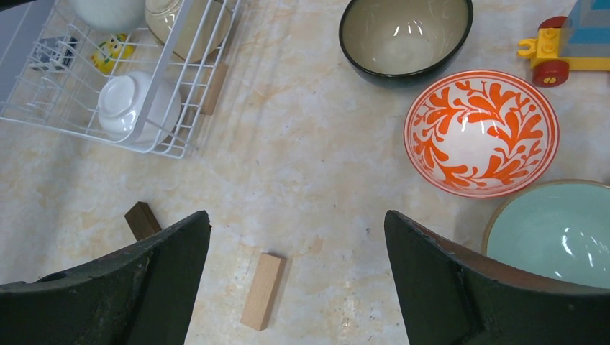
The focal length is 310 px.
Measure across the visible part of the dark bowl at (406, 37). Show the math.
Actual span ≈ 11.7 cm
Opposite edges: (339, 38), (465, 38)
Span in pixels = 465 - 339 = 126 px
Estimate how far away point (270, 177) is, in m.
0.37
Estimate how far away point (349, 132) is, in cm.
35.6
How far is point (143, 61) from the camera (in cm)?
50.4
